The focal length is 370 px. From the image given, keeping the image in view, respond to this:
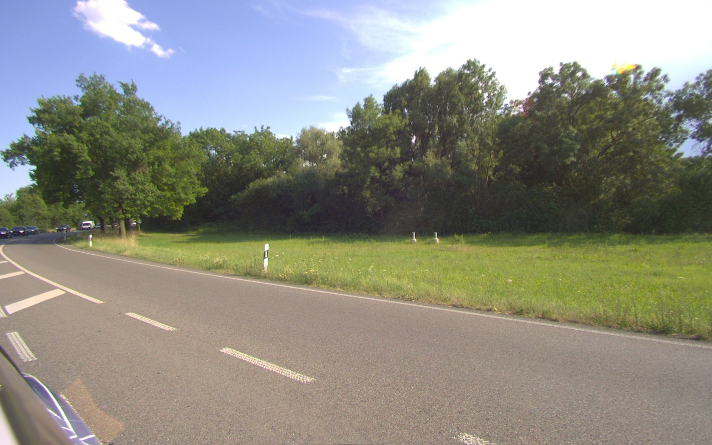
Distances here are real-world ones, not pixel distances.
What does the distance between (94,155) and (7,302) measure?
31.5 meters

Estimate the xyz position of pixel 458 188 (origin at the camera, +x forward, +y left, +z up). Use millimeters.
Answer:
(36715, -10774, 3113)

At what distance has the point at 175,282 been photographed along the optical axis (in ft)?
34.4

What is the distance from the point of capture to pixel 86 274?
1228 centimetres

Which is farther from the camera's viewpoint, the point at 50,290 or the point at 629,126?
the point at 629,126

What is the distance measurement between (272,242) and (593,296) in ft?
109

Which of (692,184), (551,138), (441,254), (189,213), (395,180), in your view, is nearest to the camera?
(441,254)

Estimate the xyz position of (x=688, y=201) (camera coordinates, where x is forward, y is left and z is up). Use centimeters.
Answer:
(2830, -2585, 145)

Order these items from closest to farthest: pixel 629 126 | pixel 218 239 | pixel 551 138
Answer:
1. pixel 629 126
2. pixel 551 138
3. pixel 218 239

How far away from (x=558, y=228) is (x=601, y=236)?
326 cm

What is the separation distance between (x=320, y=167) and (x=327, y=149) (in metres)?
3.30

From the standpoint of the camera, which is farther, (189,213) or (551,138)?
(189,213)

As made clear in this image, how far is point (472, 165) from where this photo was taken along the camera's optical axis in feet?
130

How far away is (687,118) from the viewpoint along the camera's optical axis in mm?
28662

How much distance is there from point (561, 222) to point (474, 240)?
8817mm

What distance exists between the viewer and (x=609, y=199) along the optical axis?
31.5 meters

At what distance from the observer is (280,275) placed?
11.3 metres

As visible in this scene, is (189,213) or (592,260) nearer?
(592,260)

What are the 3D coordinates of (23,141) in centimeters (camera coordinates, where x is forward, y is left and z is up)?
(3101, 2739, 646)

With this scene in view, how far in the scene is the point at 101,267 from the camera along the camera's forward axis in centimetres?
1463

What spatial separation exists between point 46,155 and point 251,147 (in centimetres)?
4174

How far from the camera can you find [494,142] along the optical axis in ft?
120

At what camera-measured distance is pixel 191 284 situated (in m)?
10.0
